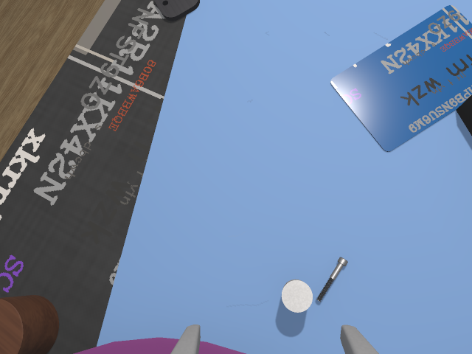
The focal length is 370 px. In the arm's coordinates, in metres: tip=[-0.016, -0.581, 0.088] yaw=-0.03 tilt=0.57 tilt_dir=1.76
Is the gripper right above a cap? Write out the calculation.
Cap: pixel (296, 296)
Where the gripper would land: (278, 305)
Offset right in the picture ≈ 0.010 m
Offset up in the picture ≈ 0.006 m
Picture right, in the arm's axes = (cos(yaw), sin(yaw)) = (cos(-0.03), sin(-0.03)) = (1.000, -0.030)
Picture up, in the arm's axes = (-sin(yaw), cos(yaw)) = (0.030, 1.000)
Move = offset right × picture right + offset up × picture up = 0.010 × (1.000, -0.030) + 0.006 × (0.030, 1.000) = (0.010, 0.006) m
New position = tip + move = (-0.016, -0.581) + (0.010, 0.006) = (-0.006, -0.575) m
Length of the move = √(0.010² + 0.006²) = 0.012 m
Lined up (within 0.02 m)? 0.012 < 0.02, so yes
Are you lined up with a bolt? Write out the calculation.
Bolt: pixel (332, 276)
Where the gripper would land: (278, 305)
Offset right in the picture ≈ 0.029 m
Offset up in the picture ≈ 0.015 m
Picture right, in the arm's axes = (cos(yaw), sin(yaw)) = (cos(-0.03), sin(-0.03)) = (1.000, -0.030)
Picture up, in the arm's axes = (-sin(yaw), cos(yaw)) = (0.030, 1.000)
Move = offset right × picture right + offset up × picture up = 0.029 × (1.000, -0.030) + 0.015 × (0.030, 1.000) = (0.029, 0.014) m
New position = tip + move = (-0.016, -0.581) + (0.029, 0.014) = (0.013, -0.567) m
Length of the move = √(0.029² + 0.014²) = 0.032 m
Lined up (within 0.02 m)? 0.032 ≥ 0.02, so no
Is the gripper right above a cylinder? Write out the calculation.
Cylinder: pixel (27, 324)
Where the gripper would land: (278, 305)
Offset right in the picture ≈ -0.120 m
Offset up in the picture ≈ -0.009 m
Picture right, in the arm's axes = (cos(yaw), sin(yaw)) = (cos(-0.03), sin(-0.03)) = (1.000, -0.030)
Picture up, in the arm's axes = (-sin(yaw), cos(yaw)) = (0.030, 1.000)
Move = offset right × picture right + offset up × picture up = -0.120 × (1.000, -0.030) + (-0.009) × (0.030, 1.000) = (-0.120, -0.005) m
New position = tip + move = (-0.016, -0.581) + (-0.120, -0.005) = (-0.136, -0.586) m
Length of the move = √((-0.120)² + (-0.005)²) = 0.120 m
Lined up (within 0.02 m)? 0.120 ≥ 0.02, so no
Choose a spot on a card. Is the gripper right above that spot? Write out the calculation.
Card: pixel (411, 79)
Where the gripper would land: (278, 305)
Offset right in the picture ≈ 0.078 m
Offset up in the picture ≈ 0.122 m
Picture right, in the arm's axes = (cos(yaw), sin(yaw)) = (cos(-0.03), sin(-0.03)) = (1.000, -0.030)
Picture up, in the arm's axes = (-sin(yaw), cos(yaw)) = (0.030, 1.000)
Move = offset right × picture right + offset up × picture up = 0.078 × (1.000, -0.030) + 0.122 × (0.030, 1.000) = (0.082, 0.120) m
New position = tip + move = (-0.016, -0.581) + (0.082, 0.120) = (0.066, -0.461) m
Length of the move = √(0.082² + 0.120²) = 0.145 m
Lined up (within 0.02 m)? 0.145 ≥ 0.02, so no
